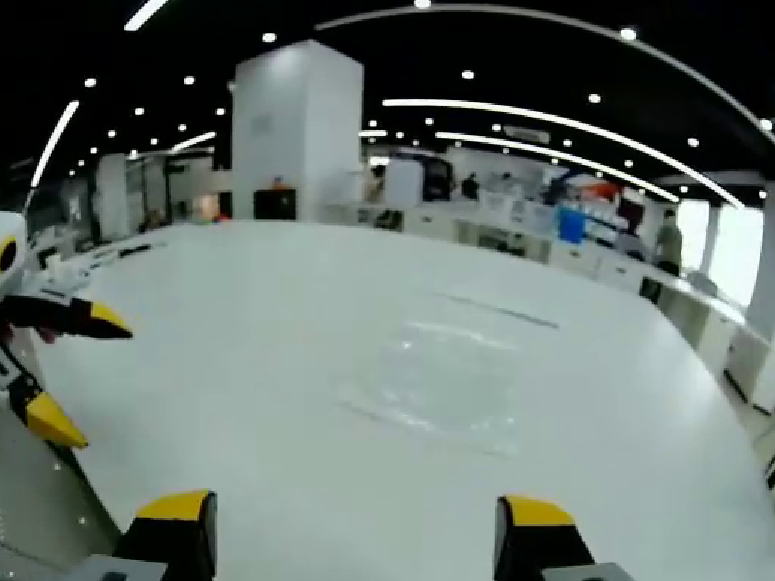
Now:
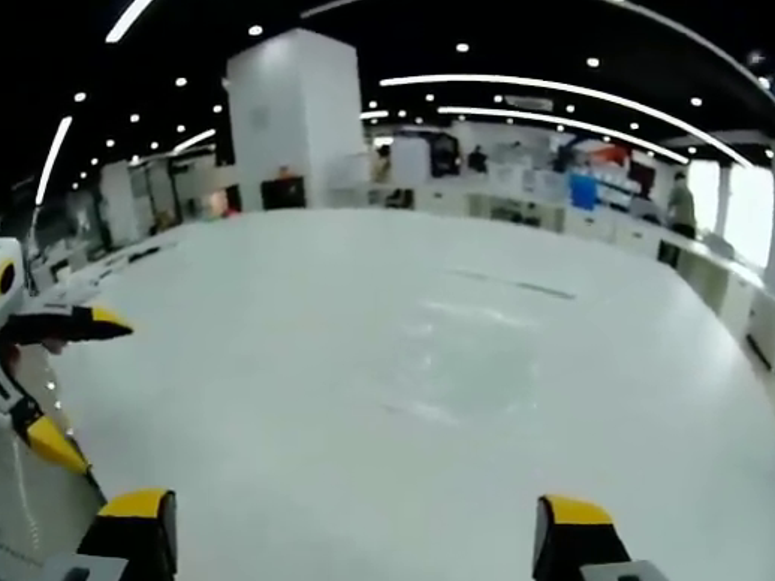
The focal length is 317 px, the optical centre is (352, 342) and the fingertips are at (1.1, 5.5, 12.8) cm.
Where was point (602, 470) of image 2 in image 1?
[572, 486]
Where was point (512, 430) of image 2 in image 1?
[489, 445]
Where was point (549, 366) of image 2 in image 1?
[529, 388]
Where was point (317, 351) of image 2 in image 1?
[305, 358]
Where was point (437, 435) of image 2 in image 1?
[417, 446]
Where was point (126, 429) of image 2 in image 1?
[114, 423]
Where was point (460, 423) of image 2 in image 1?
[439, 437]
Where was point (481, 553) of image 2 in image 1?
[453, 556]
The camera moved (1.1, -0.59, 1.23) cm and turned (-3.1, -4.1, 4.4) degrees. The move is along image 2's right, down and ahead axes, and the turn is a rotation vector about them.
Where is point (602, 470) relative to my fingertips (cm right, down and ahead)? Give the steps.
Match in image 1: (572, 486)
Lens distortion: too large to triangulate
Depth ≈ 17.5 cm
Right of the camera ≈ 19.5 cm
Down from the camera ≈ 10.0 cm
Offset = (right, down, depth) - fingertips = (19.5, 10.0, 17.5) - (1.1, 5.5, 12.8) = (18.4, 4.5, 4.7) cm
If I closed now, would that point be between the fingertips? no
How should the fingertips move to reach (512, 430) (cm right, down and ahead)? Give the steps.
Match in image 1: (489, 445)
Lens distortion: significant, but it mostly cancels in the depth
Corrected for the turn = (489, 445) rotated by (3.1, 4.1, -4.4) degrees = (522, 418)
Disparity in y = 418 - 430 = -12 px
Pixels from centre = 418 - 342 = 76 px
Depth = (focal length × move down - pixels from centre × move ahead) / disparity = (317 × (-0.59) - 76 × 1.23) / (-12) = (-187.03 - 93.48) / (-12) = -280.51 / (-12) = 23.4 cm
Right of the camera ≈ 13.4 cm
Down from the camera ≈ 7.3 cm
Offset = (right, down, depth) - fingertips = (13.4, 7.3, 23.4) - (1.1, 5.5, 12.8) = (12.3, 1.8, 10.6) cm
If I closed now, would that point be between the fingertips? no
